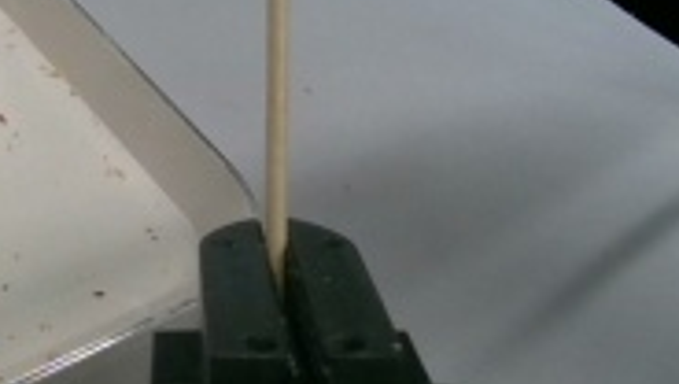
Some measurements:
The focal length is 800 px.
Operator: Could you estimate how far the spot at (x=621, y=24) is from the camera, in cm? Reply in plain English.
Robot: Around 45.2 cm.
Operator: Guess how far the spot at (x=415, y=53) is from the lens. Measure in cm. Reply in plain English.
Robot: Approximately 33.1 cm.
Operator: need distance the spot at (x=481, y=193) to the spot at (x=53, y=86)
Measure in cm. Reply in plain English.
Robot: ~14.3 cm
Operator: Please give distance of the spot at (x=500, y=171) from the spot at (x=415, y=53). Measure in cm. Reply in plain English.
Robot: The distance is about 6.7 cm.
